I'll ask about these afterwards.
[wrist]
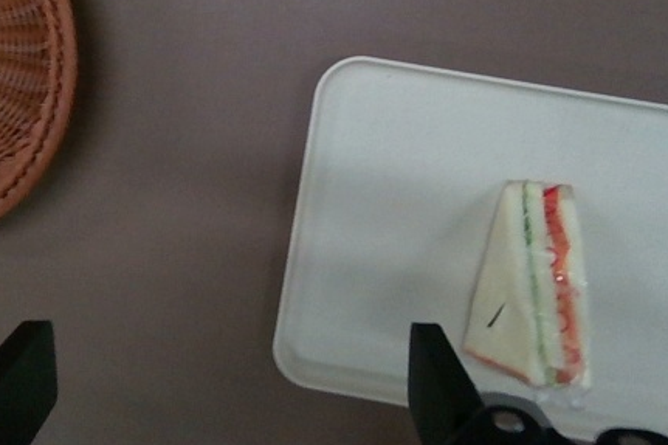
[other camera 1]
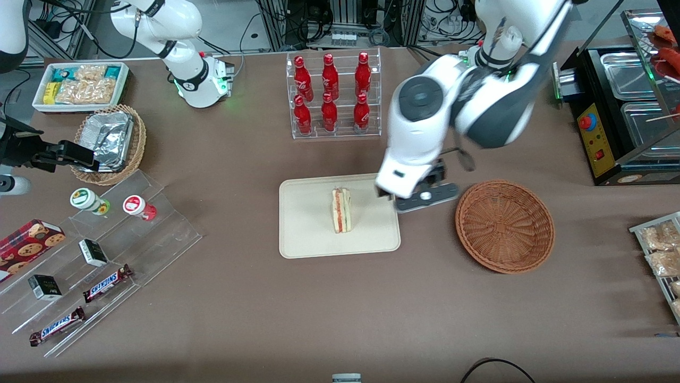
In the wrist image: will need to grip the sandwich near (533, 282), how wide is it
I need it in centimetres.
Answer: Measured across, the sandwich near (533, 282) comes to 7.9 cm.
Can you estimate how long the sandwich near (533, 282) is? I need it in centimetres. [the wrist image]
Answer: The span of the sandwich near (533, 282) along its longest direction is 14.0 cm.
